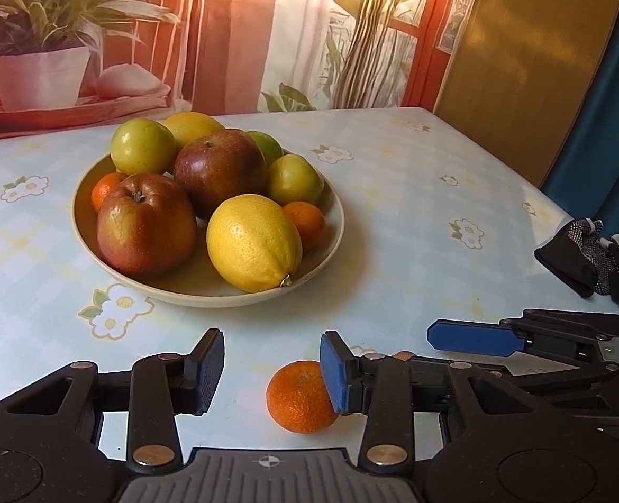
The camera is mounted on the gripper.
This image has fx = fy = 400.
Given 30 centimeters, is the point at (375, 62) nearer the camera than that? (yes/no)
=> No
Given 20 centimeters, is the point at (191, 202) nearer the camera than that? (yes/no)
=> No
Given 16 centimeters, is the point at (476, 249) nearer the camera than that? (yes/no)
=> No
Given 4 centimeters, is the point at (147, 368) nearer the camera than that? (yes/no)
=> No
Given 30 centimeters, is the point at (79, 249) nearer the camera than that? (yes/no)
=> Yes
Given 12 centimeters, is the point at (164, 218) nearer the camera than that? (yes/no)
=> No
